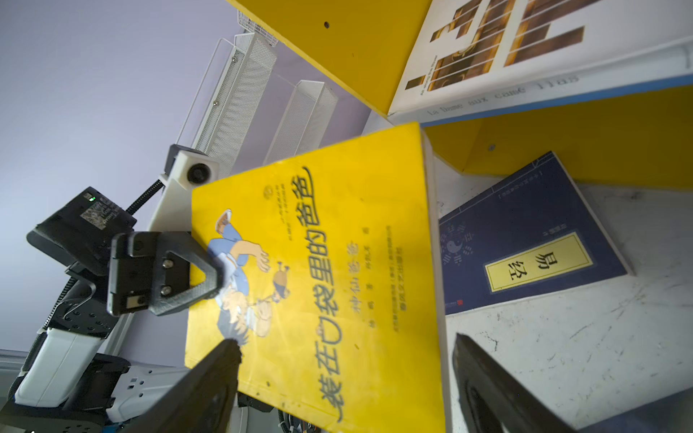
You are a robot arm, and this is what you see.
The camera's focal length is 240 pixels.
Prompt: Locate the yellow book relative to the gripper fingertips. Express the answer as x, y, z in mm on the camera axes x forward, y right, z down.
Response: (44, -14, -40)

